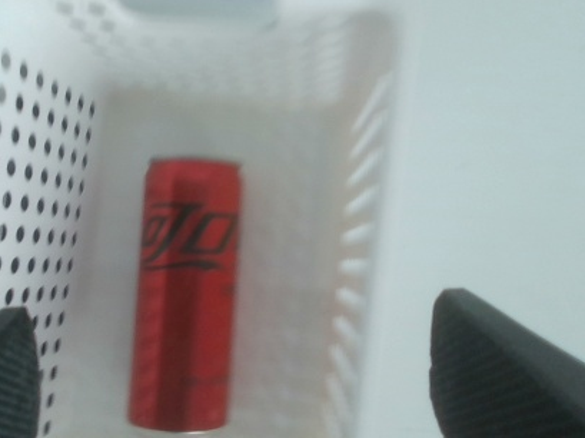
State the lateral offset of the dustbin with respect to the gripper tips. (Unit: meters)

Left 0.095m

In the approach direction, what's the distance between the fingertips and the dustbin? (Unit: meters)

0.179m

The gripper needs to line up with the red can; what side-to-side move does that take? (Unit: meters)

Left 0.019m

